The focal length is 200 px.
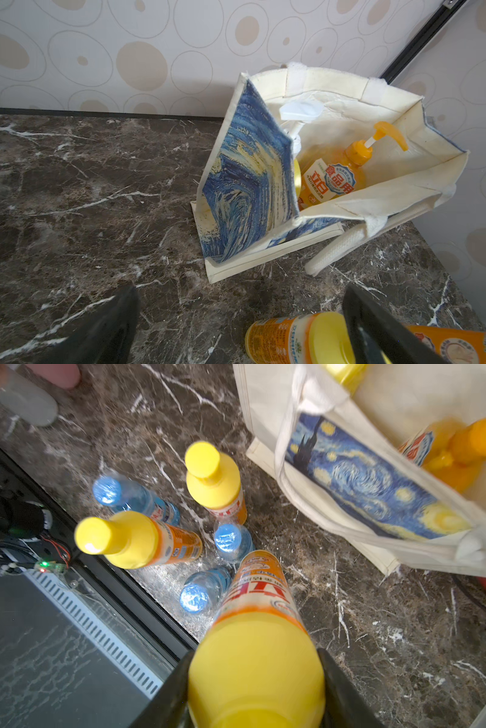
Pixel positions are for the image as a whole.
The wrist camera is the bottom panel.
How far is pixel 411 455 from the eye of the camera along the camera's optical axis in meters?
0.215

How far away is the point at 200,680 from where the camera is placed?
0.071 metres

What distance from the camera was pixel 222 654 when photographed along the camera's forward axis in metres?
0.071

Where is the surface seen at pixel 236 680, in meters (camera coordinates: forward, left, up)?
(0.065, 0.002, -0.039)

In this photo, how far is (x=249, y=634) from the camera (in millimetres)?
74

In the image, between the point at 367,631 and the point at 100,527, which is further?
the point at 367,631

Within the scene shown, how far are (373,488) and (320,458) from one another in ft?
0.241

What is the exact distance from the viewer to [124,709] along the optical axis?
39.4 centimetres

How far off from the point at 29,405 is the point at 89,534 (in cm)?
41.2

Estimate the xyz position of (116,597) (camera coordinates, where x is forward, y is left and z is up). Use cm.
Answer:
(41.3, 24.4, -9.4)

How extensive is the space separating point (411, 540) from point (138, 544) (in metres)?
0.329

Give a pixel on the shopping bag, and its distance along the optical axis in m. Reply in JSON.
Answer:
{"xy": [359, 484], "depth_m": 0.249}

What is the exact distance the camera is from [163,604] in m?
0.402

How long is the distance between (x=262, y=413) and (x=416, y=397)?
20.8cm

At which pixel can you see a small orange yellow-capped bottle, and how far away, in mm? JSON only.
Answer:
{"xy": [255, 641], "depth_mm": 72}

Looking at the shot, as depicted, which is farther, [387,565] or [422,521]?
[387,565]

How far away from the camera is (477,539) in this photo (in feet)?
0.437

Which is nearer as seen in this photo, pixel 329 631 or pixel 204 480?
pixel 204 480

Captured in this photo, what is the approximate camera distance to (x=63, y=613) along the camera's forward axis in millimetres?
408
